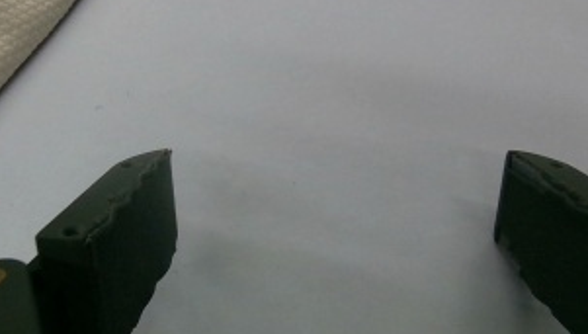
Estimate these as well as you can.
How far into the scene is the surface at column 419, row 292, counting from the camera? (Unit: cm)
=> Around 10.3 centimetres.
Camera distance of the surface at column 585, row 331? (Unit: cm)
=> Somewhere near 6.9 centimetres.
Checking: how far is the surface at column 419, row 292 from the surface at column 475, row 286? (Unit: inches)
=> 0.6 inches or so.
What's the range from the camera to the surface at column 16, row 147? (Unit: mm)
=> Roughly 137 millimetres from the viewpoint.
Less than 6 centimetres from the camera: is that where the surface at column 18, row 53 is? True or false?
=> false
